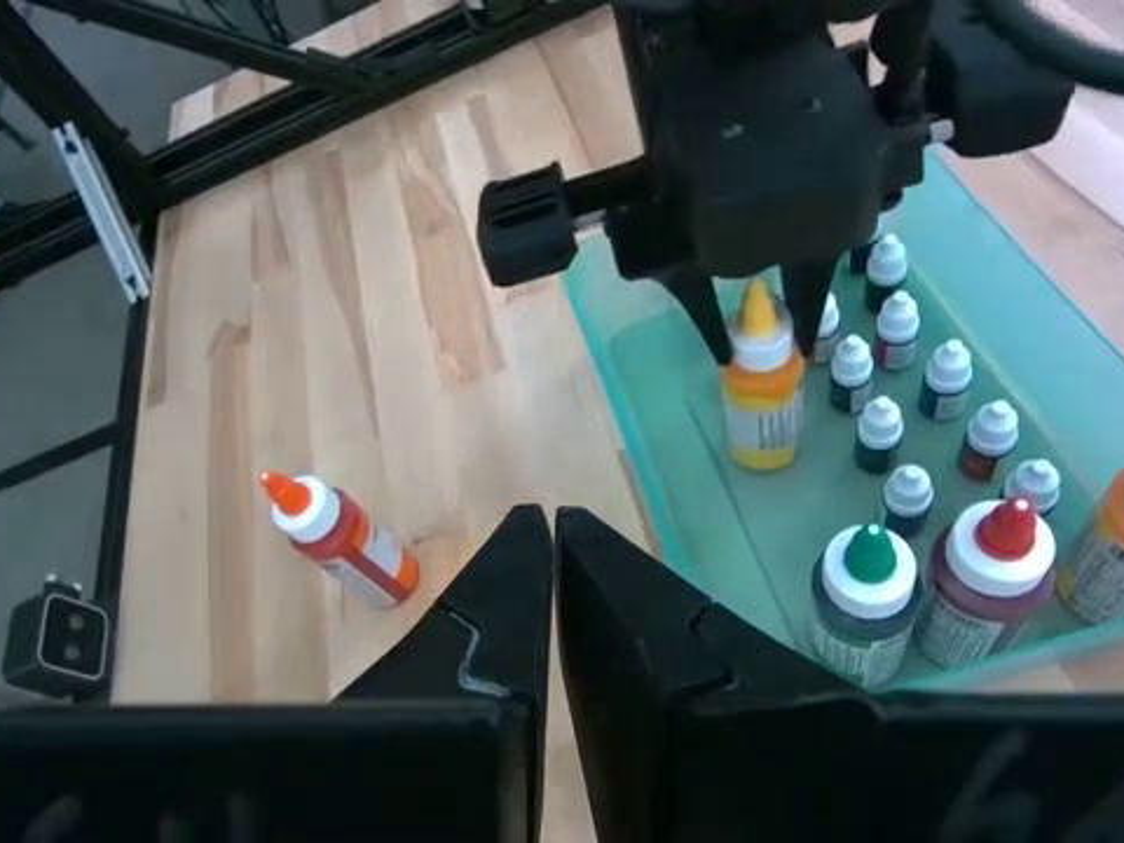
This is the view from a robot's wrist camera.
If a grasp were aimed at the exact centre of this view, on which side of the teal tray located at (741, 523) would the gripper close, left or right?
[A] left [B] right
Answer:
[A]
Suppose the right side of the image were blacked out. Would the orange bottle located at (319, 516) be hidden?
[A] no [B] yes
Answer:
[A]
